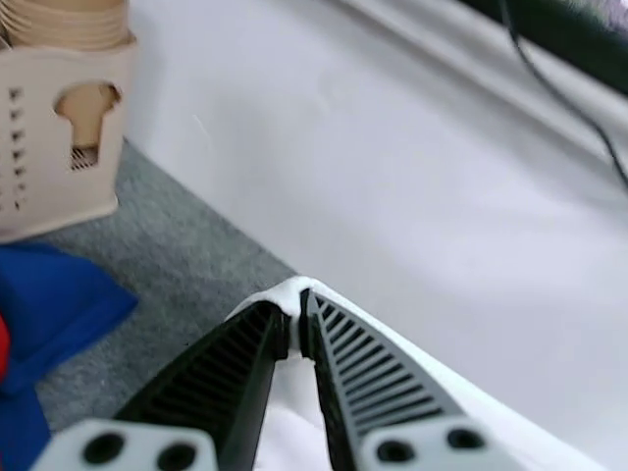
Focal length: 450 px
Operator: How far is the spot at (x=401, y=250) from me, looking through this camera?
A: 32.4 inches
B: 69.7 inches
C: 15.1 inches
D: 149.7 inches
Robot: C
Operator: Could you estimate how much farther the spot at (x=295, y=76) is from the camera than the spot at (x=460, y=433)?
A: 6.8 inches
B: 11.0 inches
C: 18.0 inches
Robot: B
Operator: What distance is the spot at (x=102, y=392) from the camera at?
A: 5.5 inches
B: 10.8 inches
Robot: B
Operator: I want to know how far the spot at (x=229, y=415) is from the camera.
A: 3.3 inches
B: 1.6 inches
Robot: A
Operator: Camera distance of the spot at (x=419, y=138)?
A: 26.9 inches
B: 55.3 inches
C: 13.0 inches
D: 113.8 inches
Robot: C
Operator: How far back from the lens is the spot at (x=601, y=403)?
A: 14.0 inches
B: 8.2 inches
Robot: A
